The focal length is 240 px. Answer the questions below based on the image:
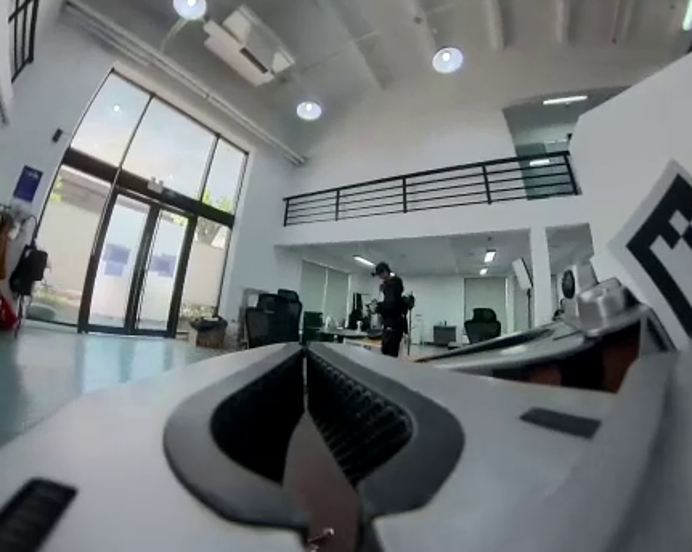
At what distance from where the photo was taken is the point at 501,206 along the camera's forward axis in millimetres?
3669

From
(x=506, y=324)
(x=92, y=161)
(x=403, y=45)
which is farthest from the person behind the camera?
(x=506, y=324)

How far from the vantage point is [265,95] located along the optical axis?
4.569 meters

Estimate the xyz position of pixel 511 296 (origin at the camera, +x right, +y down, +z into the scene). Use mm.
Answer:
(5243, 799, 7307)

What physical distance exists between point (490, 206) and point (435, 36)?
356.6 cm

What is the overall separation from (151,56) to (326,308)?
8.006 m

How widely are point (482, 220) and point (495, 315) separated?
1672 millimetres

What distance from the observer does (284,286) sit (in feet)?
20.326

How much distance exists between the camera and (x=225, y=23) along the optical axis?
7.342 feet

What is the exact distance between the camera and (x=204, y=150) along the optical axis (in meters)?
4.044

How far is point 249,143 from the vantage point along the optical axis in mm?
4769

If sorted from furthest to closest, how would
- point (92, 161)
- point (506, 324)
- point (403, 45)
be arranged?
point (506, 324) → point (403, 45) → point (92, 161)

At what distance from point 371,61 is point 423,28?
4.310 feet

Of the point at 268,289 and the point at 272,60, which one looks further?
the point at 268,289

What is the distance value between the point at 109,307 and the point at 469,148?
6.903 m

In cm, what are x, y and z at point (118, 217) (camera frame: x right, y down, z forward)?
(-362.8, -78.3, 278.0)

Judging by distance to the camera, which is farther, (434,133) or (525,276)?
(434,133)

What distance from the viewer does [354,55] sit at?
12.545 ft

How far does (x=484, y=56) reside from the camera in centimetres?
371.6

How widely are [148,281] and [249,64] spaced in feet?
14.475

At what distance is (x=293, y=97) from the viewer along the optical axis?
4722mm

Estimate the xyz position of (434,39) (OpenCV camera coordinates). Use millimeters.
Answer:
(2018, -4538, 3380)

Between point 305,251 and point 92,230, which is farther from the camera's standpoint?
point 305,251
